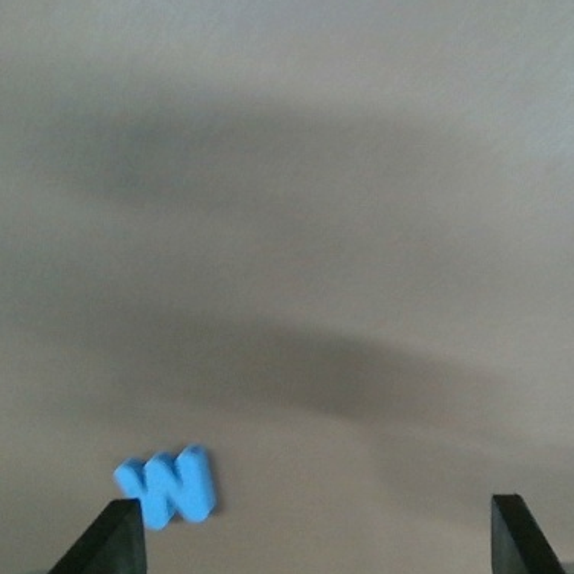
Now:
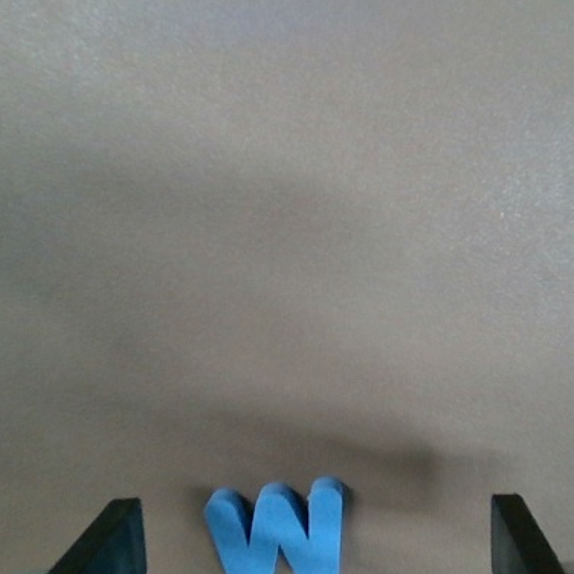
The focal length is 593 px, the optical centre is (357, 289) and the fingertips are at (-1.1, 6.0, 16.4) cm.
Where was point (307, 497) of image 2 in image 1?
[176, 460]
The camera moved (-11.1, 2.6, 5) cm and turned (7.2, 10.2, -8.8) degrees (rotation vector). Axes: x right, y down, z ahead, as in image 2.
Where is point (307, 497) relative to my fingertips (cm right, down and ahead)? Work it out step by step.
Match in image 1: (176, 460)
Lens distortion: small
With the camera's turn undone = (176, 460) rotated by (-7.2, -10.2, 8.8) degrees = (7, 519)
Parallax in x = 7 - 307 = -300 px
Pixels from centre = 7 - 357 = -350 px
Depth = (focal length * move right - pixels from centre * move ahead) / parallax = (593 * (-11.1) - (-350) * 5) / (-300) = (-6582.3 - (-1750)) / (-300) = -4832.3 / (-300) = 16.1 cm
Right of the camera = (x - centre x) * depth / focal length = (307 - 357) * 16.1 / 593 = -1.4 cm
Down from the camera = (y - centre y) * depth / focal length = (497 - 289) * 16.1 / 593 = 5.6 cm
From the fingertips = (right, down, depth) - fingertips = (-1.4, 5.6, 16.1) - (-1.1, 6.0, 16.4) = (-0.3, -0.4, -0.3) cm
If I closed now, would that point be between the fingertips? yes
